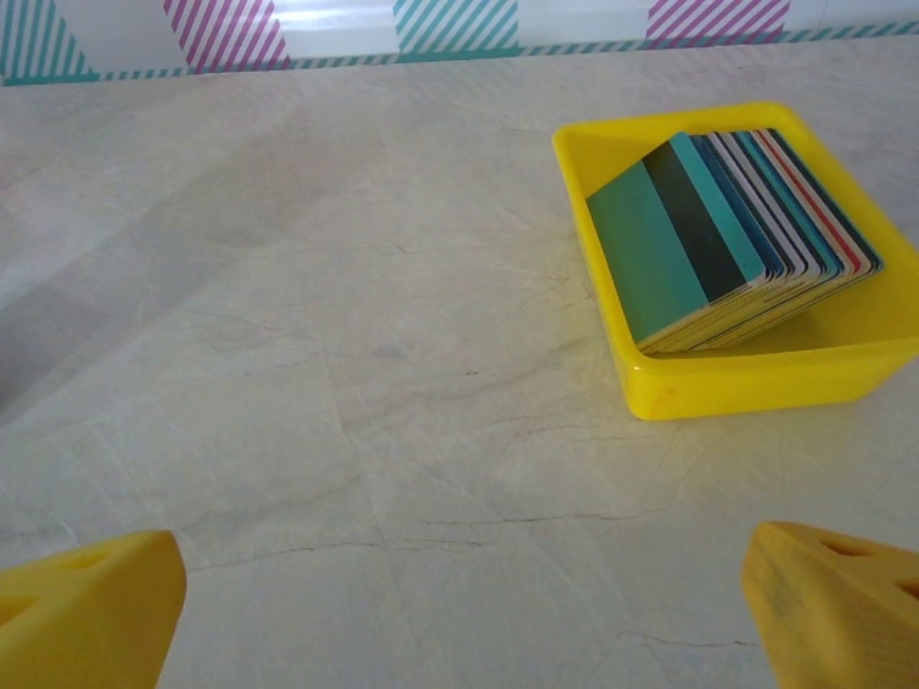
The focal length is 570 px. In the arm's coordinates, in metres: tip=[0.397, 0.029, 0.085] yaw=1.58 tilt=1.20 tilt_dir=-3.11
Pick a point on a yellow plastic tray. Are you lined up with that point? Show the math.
Yellow plastic tray: pixel (837, 350)
Going straight down, the gripper lands at: (478, 667)
Error right in the picture ≈ 0.108 m
Error up in the picture ≈ 0.071 m
Picture right, in the arm's axes = (cos(yaw), sin(yaw)) = (cos(1.58), sin(1.58)) = (-0.009, 1.000)
Picture up, in the arm's axes = (-sin(yaw), cos(yaw)) = (-1.000, -0.009)
Move = error right × picture right + error up × picture up = 0.108 × (-0.009, 1.000) + 0.071 × (-1.000, -0.009) = (-0.072, 0.107) m
New position = tip + move = (0.397, 0.029) + (-0.072, 0.107) = (0.325, 0.136) m
Length of the move = √((-0.072)² + 0.107²) = 0.129 m
Lined up (within 0.02 m)? 0.129 ≥ 0.02, so no
